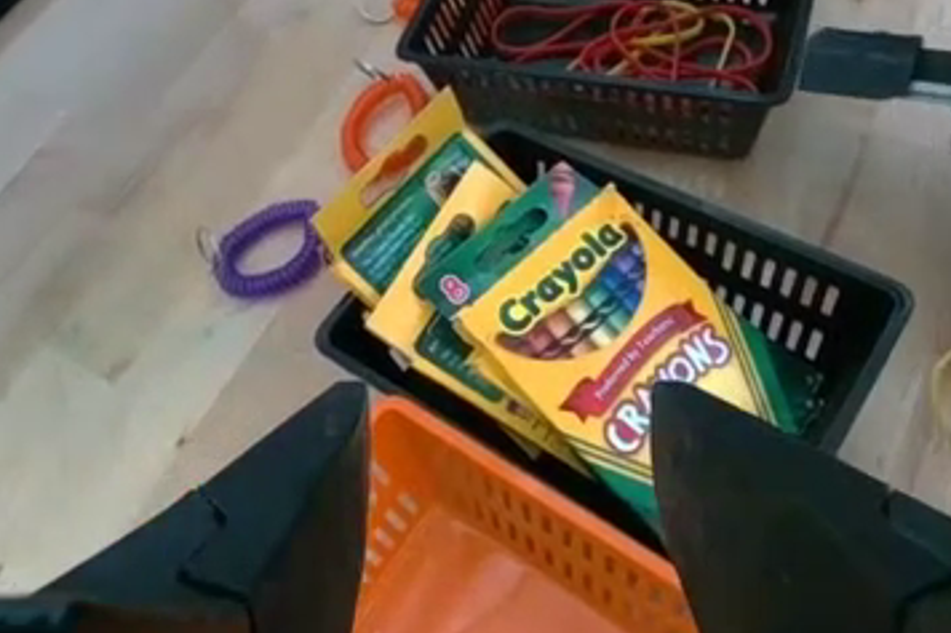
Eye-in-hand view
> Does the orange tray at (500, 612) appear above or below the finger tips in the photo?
Below.
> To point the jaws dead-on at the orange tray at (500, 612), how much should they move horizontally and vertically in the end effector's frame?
Right: 0.5 inches and down: 5.7 inches.
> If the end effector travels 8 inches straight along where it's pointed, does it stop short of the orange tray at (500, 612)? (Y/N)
N.
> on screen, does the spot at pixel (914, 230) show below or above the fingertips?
Above.
